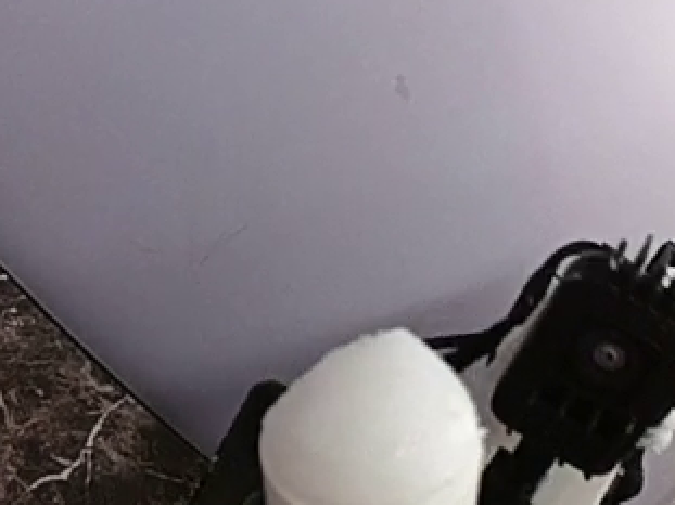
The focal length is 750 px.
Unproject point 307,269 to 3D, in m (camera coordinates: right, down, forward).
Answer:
(-0.030, 0.017, 0.730)

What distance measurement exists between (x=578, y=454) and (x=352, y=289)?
55.6cm

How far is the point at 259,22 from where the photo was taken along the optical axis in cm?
70.2

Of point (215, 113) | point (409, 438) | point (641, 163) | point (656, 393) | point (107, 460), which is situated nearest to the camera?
point (409, 438)

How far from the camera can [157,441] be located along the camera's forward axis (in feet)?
2.213

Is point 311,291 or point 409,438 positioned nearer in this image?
point 409,438

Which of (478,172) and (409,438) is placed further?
(478,172)

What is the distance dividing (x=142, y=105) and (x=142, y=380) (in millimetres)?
292

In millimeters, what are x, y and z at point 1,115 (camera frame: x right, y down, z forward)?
(-379, -147, 769)

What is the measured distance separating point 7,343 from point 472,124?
1.549ft

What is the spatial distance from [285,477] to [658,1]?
0.691 metres

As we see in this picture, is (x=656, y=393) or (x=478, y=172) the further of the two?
(x=478, y=172)

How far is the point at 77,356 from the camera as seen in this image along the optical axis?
69.0 cm

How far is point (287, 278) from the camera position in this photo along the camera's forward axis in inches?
28.94

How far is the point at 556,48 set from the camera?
2.153ft

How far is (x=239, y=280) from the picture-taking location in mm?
744

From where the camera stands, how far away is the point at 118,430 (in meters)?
0.644

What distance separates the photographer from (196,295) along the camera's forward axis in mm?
755

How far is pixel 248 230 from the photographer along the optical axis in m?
0.735

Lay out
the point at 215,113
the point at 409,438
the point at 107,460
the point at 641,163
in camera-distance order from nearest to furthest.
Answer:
the point at 409,438, the point at 107,460, the point at 641,163, the point at 215,113

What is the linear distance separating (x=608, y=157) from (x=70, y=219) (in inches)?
21.86

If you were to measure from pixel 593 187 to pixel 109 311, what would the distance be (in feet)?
1.676

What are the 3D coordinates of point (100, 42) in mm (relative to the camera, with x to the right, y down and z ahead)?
(-251, -218, 736)
